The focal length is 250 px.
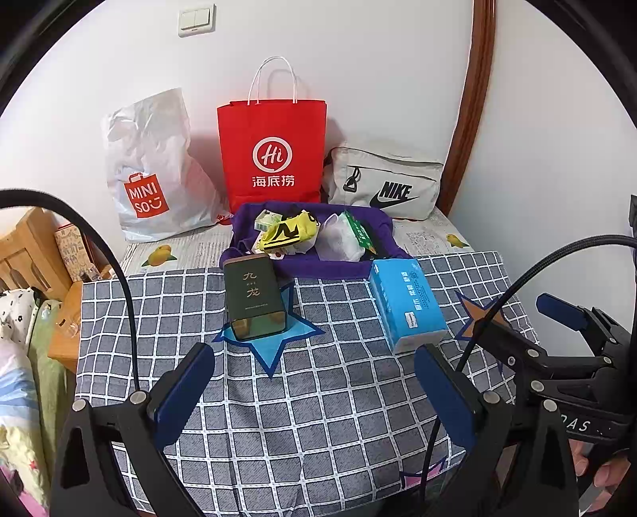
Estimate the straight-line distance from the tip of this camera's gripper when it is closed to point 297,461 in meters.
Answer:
0.223

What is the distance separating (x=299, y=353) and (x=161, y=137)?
17.75 inches

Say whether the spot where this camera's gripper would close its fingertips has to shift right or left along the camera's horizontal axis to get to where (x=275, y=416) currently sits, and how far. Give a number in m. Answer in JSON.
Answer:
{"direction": "left", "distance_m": 0.050}

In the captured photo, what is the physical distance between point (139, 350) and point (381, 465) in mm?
397

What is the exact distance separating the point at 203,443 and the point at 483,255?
0.693 m

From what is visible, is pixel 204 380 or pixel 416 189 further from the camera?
pixel 416 189

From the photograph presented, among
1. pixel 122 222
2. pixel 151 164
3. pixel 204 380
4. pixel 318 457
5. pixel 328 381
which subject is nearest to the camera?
pixel 204 380

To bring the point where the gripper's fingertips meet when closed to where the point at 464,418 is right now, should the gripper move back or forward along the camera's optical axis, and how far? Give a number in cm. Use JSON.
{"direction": "back", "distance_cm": 7.0}

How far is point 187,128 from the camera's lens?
0.370m

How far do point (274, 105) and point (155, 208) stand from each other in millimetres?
320

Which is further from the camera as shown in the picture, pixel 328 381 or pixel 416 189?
pixel 416 189

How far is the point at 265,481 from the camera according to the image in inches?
8.55

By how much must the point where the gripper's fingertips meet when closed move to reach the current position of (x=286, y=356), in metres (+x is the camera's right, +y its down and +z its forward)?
(-0.041, 0.083, 0.214)

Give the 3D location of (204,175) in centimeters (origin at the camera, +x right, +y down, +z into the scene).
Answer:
(-24.6, -22.5, 47.6)

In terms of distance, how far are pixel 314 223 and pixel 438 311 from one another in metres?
0.260

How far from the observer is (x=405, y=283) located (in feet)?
1.251

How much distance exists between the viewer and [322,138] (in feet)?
1.522

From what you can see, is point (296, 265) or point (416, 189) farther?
point (416, 189)

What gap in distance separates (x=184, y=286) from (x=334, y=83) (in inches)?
23.36

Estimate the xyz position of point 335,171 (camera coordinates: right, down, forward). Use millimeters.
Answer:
(54, -259, 565)

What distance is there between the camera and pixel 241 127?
420 millimetres

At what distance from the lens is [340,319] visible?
0.399 meters

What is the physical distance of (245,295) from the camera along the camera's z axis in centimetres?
33.7

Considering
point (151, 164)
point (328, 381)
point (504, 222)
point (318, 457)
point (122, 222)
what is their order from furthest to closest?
point (504, 222) → point (122, 222) → point (151, 164) → point (328, 381) → point (318, 457)

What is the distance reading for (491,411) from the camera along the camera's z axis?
0.055 metres

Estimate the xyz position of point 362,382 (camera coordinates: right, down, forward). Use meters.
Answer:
(0.069, 0.151, 0.320)

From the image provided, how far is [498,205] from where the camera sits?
1.898 feet
